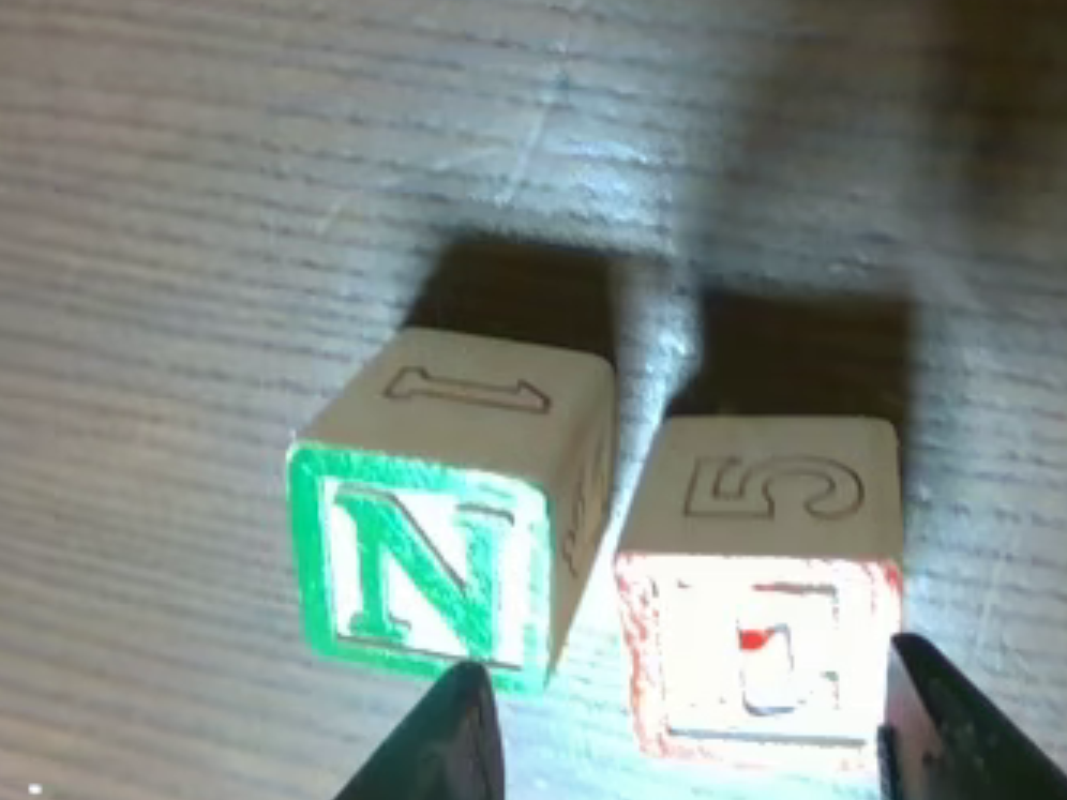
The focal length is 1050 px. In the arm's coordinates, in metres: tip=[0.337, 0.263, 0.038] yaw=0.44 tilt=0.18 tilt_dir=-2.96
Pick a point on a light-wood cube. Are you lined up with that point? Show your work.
Light-wood cube: at (454, 461)
Spot straight below the gripper: (687, 627)
Error right in the picture ≈ -0.024 m
Error up in the picture ≈ 0.017 m
Picture right, in the arm's axes = (cos(yaw), sin(yaw)) = (cos(0.44), sin(0.44)) = (0.905, 0.426)
Picture up, in the arm's axes = (-sin(yaw), cos(yaw)) = (-0.426, 0.905)
Move = error right × picture right + error up × picture up = -0.024 × (0.905, 0.426) + 0.017 × (-0.426, 0.905) = (-0.029, 0.005) m
Target = tip + move = (0.337, 0.263) + (-0.029, 0.005) = (0.308, 0.268) m
Length of the move = √((-0.029)² + 0.005²) = 0.029 m
Lined up (within 0.02 m)? 0.029 ≥ 0.02, so no
